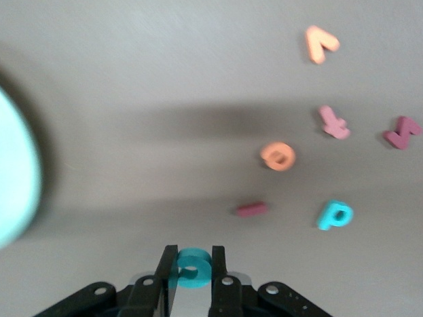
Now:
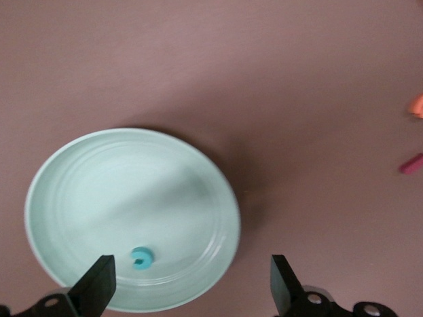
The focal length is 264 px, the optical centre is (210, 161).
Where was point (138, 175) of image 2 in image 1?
out of view
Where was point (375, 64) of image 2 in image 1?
[238, 92]
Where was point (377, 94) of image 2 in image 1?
[233, 124]
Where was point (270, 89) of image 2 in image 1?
[121, 70]
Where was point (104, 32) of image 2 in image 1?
out of view
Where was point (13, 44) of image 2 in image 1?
out of view
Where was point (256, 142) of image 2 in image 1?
[92, 120]
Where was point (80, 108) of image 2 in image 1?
out of view
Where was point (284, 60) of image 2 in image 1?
[144, 45]
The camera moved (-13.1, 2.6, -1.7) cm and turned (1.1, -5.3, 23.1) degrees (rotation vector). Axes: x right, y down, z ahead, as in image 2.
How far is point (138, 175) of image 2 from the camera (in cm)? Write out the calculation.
In image 1: out of view, so can't triangulate
Estimated depth ≈ 25.0 cm
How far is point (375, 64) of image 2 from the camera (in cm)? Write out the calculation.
In image 1: (238, 92)
Lens distortion: small
Without the rotation = (238, 92) rotated by (-1.1, 5.3, -23.1) degrees = (233, 86)
Disparity in x = 233 − 375 = -142 px
Pixels from centre = 233 − 210 = 23 px
Depth = (focal length × move right − pixels from centre × move ahead) ÷ disparity = (264 × (-13.1) − 23 × (-1.7)) ÷ (-142) = (-3458.4 − (-39.1)) ÷ (-142) = -3419.3 ÷ (-142) = 24.1 cm
